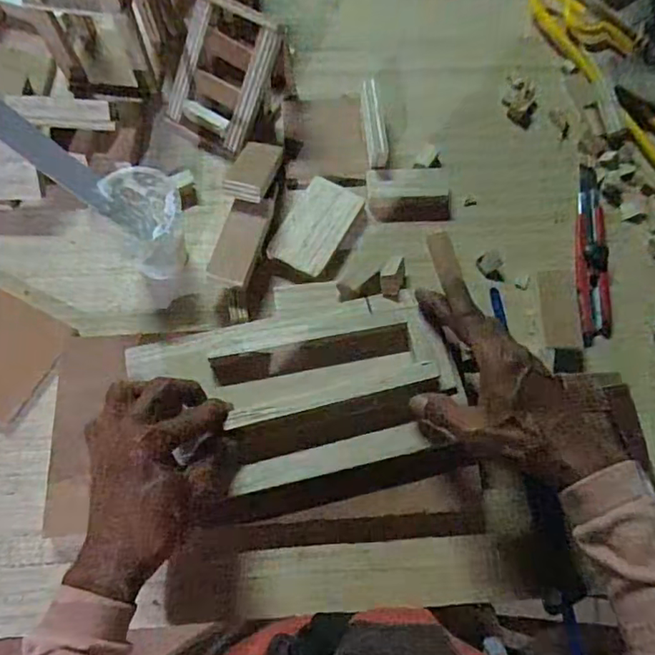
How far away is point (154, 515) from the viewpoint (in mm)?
337

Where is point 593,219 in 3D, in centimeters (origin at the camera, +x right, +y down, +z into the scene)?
(26.4, -10.7, 54.1)

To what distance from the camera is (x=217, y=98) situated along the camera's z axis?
0.551m

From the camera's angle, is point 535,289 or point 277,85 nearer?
point 535,289

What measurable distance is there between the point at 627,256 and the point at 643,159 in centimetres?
11.4

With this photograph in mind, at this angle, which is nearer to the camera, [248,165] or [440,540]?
[440,540]

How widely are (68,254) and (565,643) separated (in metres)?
0.539

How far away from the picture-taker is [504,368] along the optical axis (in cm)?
37.1

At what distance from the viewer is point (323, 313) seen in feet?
1.541

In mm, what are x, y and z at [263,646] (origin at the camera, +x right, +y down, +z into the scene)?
(-44, 218, 373)

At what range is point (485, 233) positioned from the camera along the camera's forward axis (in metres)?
0.531

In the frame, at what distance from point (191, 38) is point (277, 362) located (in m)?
0.326

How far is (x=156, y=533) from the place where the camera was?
335 mm

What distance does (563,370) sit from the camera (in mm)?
474

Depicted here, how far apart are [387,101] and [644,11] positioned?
13.04 inches

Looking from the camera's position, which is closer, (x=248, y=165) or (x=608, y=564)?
(x=608, y=564)

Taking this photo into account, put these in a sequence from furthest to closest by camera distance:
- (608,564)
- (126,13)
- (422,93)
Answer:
1. (422,93)
2. (126,13)
3. (608,564)

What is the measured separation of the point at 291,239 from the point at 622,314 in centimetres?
32.1

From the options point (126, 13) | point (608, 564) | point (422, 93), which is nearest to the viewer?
point (608, 564)

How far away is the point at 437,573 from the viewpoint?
43.2 cm

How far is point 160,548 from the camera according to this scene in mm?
335

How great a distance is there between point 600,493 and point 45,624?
1.101 ft

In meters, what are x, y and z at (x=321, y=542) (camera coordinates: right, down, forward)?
(-0.005, 0.173, 0.438)
